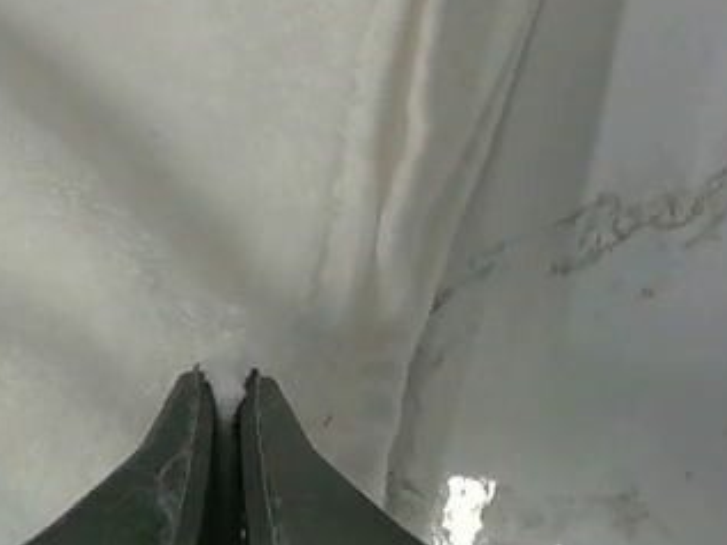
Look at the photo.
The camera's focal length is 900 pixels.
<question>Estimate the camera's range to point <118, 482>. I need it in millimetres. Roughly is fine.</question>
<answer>~96 millimetres</answer>
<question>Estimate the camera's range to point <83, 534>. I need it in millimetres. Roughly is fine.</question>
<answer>~81 millimetres</answer>
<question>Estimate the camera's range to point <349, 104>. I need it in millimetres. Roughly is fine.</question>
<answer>~192 millimetres</answer>
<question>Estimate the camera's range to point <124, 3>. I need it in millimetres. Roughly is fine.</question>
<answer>~224 millimetres</answer>
